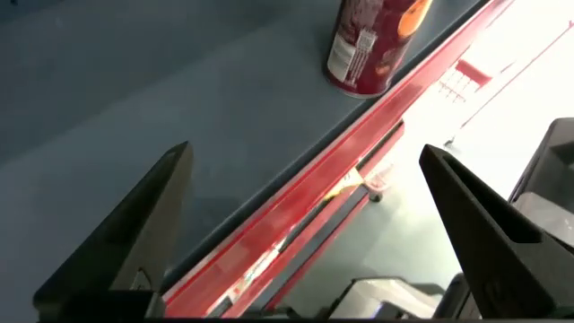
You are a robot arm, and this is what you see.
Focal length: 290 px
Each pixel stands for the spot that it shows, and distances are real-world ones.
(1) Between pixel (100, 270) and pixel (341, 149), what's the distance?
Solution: Approx. 203 millimetres.
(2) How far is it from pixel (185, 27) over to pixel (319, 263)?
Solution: Approx. 969 millimetres.
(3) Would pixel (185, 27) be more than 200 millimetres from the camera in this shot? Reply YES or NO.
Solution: YES.
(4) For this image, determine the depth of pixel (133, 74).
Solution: Approx. 256 millimetres.
